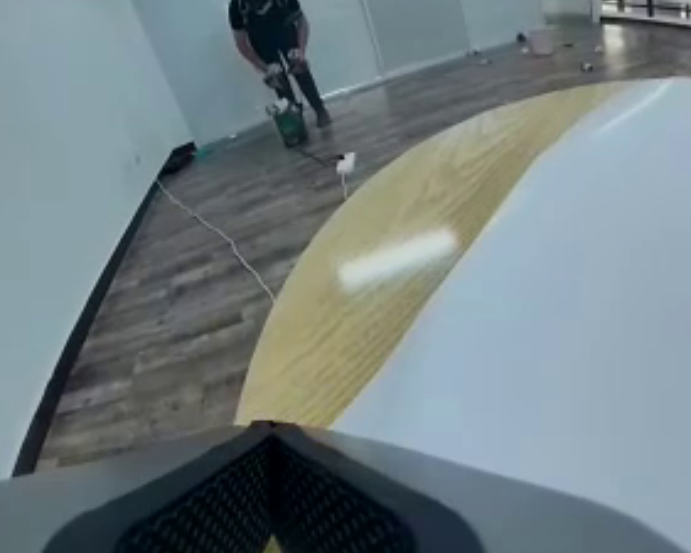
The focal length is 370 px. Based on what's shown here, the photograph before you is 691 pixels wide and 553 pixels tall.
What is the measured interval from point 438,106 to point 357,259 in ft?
9.23

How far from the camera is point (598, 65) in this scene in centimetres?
260.0

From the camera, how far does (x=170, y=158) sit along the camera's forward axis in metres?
3.37

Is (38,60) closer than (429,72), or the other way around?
(38,60)

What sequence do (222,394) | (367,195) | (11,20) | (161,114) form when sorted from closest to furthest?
(367,195), (222,394), (11,20), (161,114)

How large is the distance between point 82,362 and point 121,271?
71.2 centimetres

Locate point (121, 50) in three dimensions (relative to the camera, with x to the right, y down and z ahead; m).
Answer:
(-2.057, -2.160, 2.757)

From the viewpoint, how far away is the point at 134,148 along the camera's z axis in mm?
2608

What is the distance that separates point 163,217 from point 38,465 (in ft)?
5.95

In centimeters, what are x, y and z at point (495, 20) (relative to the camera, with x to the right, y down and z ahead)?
(183.7, -287.9, 373.0)

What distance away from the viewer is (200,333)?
1325 millimetres

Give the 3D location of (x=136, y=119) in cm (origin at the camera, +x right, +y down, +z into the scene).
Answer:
(-181.2, -139.5, 278.2)

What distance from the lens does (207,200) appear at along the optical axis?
2379mm

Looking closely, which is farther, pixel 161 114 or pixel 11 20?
pixel 161 114

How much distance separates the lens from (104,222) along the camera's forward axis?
1.96m

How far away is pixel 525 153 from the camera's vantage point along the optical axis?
27.3 cm

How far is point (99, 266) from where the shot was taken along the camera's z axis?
1789mm

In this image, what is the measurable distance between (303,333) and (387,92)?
3.68 meters

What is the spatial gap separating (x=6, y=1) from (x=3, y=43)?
354 millimetres

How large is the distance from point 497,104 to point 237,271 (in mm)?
2070

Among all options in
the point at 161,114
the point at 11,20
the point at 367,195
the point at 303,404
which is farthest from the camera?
the point at 161,114

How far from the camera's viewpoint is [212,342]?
1268 mm

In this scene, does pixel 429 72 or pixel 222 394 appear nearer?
pixel 222 394
